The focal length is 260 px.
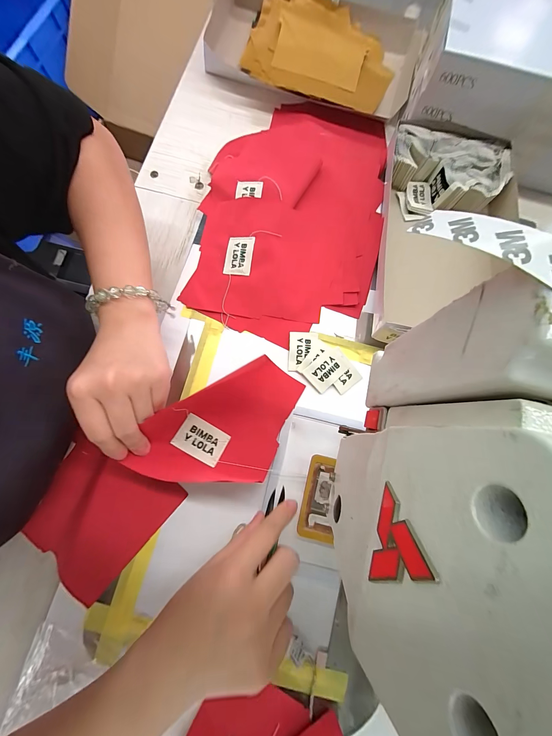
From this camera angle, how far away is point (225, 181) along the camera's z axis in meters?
0.348

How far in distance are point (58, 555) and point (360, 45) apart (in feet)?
2.779

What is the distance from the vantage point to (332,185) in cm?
36.7

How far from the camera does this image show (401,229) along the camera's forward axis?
1.203ft

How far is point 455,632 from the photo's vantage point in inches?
2.81

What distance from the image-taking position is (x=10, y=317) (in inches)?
7.90

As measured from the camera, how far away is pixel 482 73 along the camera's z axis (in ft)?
1.029

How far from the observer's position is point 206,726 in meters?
0.239

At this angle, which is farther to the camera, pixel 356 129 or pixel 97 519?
pixel 356 129

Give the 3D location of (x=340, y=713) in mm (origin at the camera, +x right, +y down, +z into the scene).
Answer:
(62, 330, 251)

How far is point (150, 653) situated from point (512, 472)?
24.3 cm

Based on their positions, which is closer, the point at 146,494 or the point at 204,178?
the point at 146,494

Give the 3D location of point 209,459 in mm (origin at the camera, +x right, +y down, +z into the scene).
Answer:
(-67, 91, 263)

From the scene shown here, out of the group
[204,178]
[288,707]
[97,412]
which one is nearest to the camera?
[97,412]

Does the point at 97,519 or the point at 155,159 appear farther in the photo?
the point at 155,159

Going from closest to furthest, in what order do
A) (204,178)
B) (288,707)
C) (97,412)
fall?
(97,412), (288,707), (204,178)

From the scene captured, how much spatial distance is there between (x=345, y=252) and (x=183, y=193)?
250mm

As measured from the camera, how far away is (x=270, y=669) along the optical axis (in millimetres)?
168

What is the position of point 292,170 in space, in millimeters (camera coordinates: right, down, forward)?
(21, -258, 344)

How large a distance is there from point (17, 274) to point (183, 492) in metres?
0.242

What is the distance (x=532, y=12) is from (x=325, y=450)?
2.092 ft

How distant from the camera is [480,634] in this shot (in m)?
0.065

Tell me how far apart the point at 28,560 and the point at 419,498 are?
39.8 centimetres
